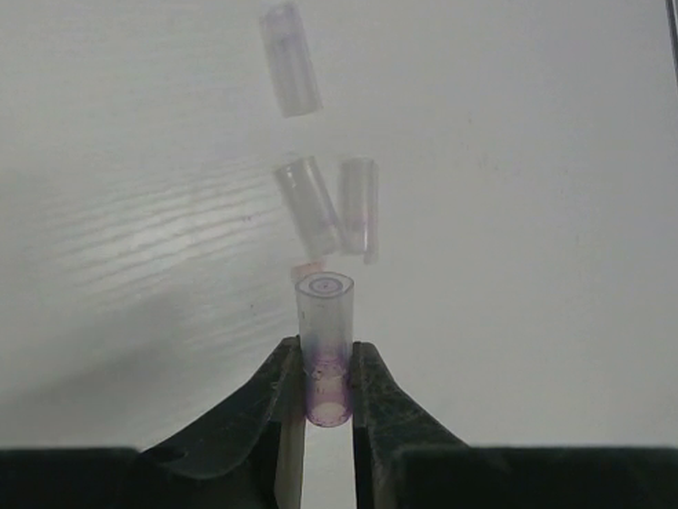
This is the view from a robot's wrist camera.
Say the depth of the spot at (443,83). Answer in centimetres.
Estimated at 25.7 centimetres.

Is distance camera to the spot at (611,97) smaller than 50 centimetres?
yes

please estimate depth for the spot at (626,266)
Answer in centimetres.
Looks like 33.0 centimetres.

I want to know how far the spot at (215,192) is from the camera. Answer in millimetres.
The depth is 199 millimetres.

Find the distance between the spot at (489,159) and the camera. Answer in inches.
It's 10.7 inches away.

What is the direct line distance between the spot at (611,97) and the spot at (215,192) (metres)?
Close to 0.255 metres.

